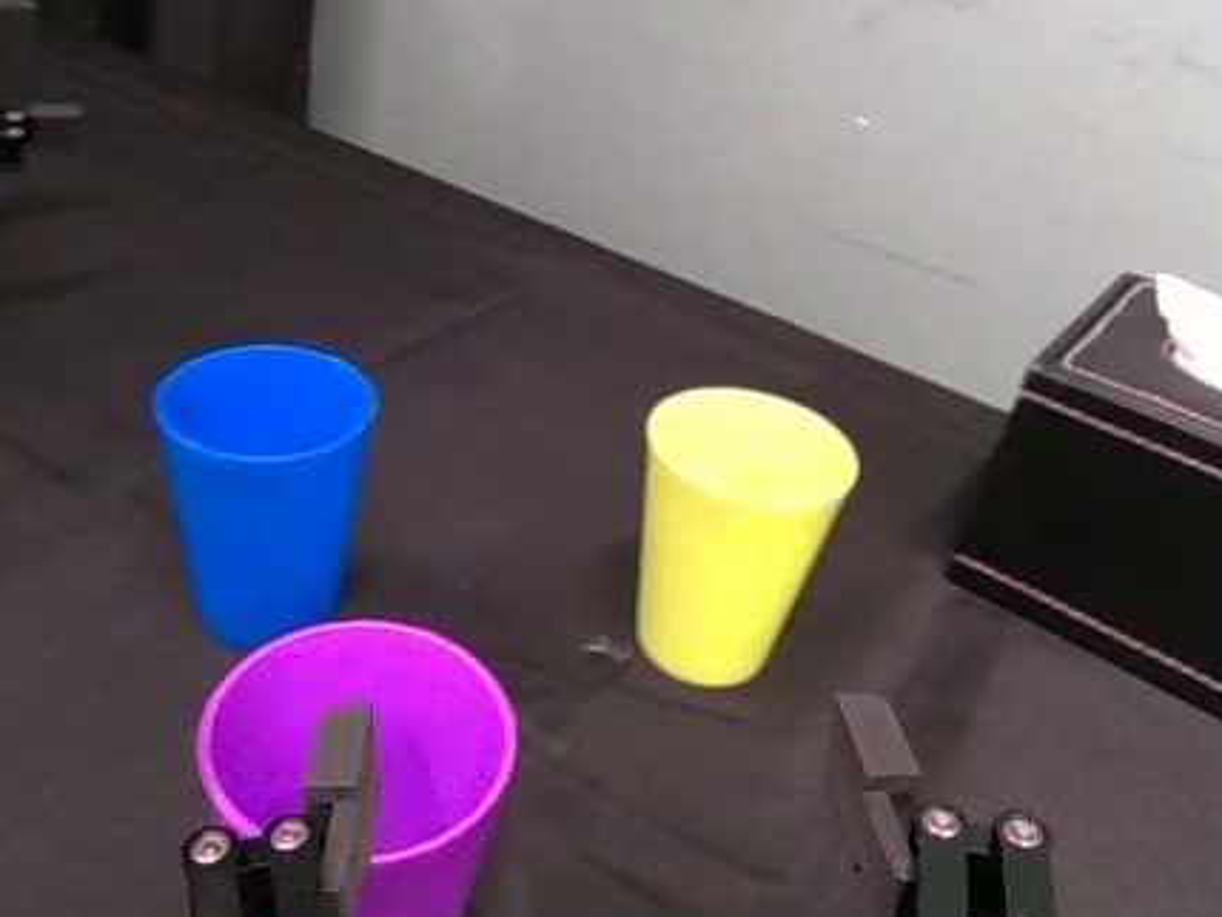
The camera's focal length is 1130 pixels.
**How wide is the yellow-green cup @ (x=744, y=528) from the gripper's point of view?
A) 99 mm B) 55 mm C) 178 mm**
B)

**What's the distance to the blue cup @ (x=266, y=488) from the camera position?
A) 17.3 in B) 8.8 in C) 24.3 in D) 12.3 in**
D)

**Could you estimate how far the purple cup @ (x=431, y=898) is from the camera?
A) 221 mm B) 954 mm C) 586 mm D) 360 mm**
A)

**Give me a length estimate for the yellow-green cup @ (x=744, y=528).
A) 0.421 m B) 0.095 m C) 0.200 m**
B)

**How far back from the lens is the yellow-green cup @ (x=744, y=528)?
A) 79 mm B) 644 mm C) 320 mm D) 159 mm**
C)

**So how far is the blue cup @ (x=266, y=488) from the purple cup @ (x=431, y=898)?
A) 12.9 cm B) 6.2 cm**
A)

